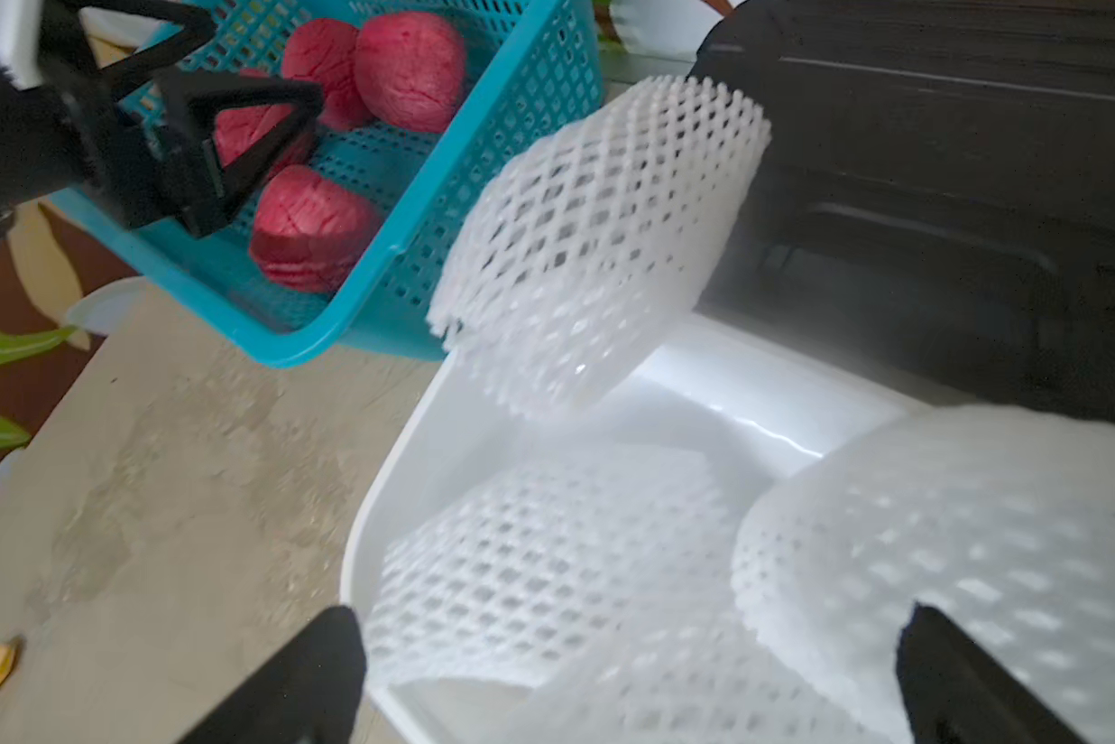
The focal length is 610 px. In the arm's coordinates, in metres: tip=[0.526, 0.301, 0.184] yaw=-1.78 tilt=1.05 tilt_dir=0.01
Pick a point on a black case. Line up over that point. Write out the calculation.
Black case: pixel (1113, 205)
Going straight down, the gripper lands at: (749, 667)
Gap right in the image: about 0.126 m
Gap up in the image: about 0.117 m
Image right, in the arm's axes = (cos(yaw), sin(yaw)) = (cos(-1.78), sin(-1.78)) = (-0.208, -0.978)
Image up, in the arm's axes = (-sin(yaw), cos(yaw)) = (0.978, -0.208)
Move = gap right * image right + gap up * image up = 0.126 * (-0.208, -0.978) + 0.117 * (0.978, -0.208) = (0.088, -0.148) m
Goal = tip + move = (0.526, 0.301) + (0.088, -0.148) = (0.614, 0.153) m
Distance to move = sqrt(0.088^2 + (-0.148)^2) = 0.172 m
Already lined up (within 0.02 m)? 0.172 >= 0.02, so no
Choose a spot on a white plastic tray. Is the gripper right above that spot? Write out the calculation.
White plastic tray: pixel (723, 394)
Going straight down, the gripper lands at: (749, 667)
Gap right in the image: about -0.010 m
Gap up in the image: about 0.096 m
Image right, in the arm's axes = (cos(yaw), sin(yaw)) = (cos(-1.78), sin(-1.78)) = (-0.208, -0.978)
Image up, in the arm's axes = (-sin(yaw), cos(yaw)) = (0.978, -0.208)
Move = gap right * image right + gap up * image up = -0.010 * (-0.208, -0.978) + 0.096 * (0.978, -0.208) = (0.096, -0.010) m
Goal = tip + move = (0.526, 0.301) + (0.096, -0.010) = (0.622, 0.291) m
Distance to move = sqrt(0.096^2 + (-0.010)^2) = 0.097 m
Lined up (within 0.02 m)? 0.097 >= 0.02, so no
